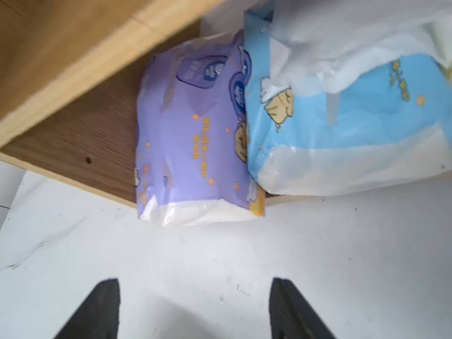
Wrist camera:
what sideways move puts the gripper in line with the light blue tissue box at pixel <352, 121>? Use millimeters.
Right 72 mm.

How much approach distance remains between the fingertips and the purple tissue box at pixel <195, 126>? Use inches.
4.6 in.

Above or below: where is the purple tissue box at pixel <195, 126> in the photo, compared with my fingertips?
Above.

